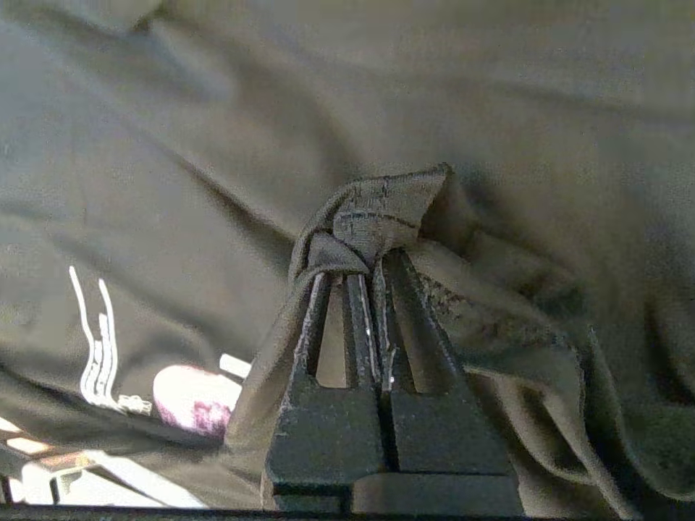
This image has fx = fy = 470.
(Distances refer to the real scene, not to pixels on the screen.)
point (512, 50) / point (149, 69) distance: 0.110 meters
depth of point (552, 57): 0.105 meters
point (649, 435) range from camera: 0.122 meters
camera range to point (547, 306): 0.126 meters
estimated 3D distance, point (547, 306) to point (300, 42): 0.097 meters
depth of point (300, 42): 0.126 meters
